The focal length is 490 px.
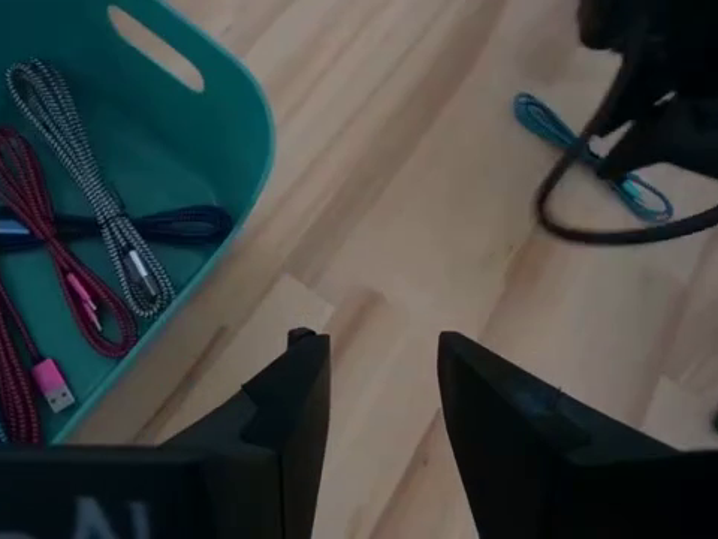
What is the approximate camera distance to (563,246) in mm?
379

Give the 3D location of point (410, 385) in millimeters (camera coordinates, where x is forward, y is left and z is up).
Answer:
(318, -34, -76)

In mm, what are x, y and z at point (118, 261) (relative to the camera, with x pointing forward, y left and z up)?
(278, 140, 5)

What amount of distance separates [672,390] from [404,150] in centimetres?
27.2

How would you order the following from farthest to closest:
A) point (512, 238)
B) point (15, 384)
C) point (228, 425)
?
1. point (512, 238)
2. point (15, 384)
3. point (228, 425)

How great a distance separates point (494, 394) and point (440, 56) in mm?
382

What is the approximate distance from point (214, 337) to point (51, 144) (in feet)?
0.487

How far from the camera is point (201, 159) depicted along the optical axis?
295mm

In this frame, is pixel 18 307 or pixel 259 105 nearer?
pixel 259 105

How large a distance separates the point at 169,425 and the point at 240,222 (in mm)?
132

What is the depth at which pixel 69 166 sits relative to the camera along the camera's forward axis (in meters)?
0.282

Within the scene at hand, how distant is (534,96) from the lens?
41.6cm

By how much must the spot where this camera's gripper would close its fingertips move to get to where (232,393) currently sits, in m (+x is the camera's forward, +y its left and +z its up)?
(0.179, 0.084, -0.054)

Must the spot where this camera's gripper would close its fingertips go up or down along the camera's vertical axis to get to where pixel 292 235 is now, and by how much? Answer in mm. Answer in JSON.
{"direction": "up", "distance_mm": 43}

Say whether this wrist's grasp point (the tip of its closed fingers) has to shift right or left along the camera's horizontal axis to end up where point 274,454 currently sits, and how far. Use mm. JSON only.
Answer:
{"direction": "left", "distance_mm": 18}

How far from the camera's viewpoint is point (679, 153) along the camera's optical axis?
0.262 meters

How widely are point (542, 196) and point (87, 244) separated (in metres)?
0.328

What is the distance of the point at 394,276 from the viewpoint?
33.6 cm

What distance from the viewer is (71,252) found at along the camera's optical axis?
27.7 centimetres

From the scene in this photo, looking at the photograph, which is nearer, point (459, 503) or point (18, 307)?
point (18, 307)

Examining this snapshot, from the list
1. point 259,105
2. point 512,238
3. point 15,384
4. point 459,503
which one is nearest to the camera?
point 259,105

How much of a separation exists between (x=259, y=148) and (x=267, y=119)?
0.016m

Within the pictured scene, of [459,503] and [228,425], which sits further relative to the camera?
[459,503]

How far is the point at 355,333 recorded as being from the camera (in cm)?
31.8

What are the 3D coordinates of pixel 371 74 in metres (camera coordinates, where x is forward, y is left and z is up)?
(0.379, -0.010, 0.152)

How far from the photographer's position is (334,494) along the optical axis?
288mm

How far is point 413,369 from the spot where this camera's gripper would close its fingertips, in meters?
0.219
